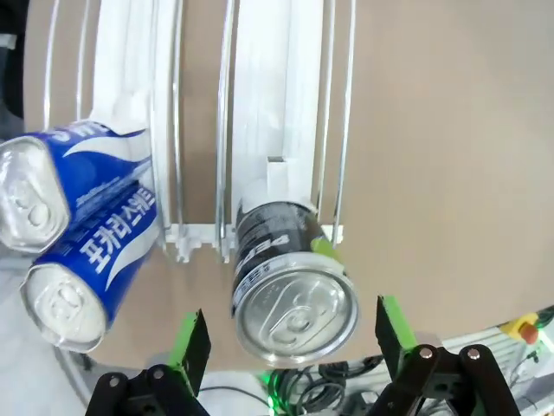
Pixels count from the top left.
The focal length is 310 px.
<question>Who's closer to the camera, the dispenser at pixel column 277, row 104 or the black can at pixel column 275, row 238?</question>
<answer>The nearer one is the black can.</answer>
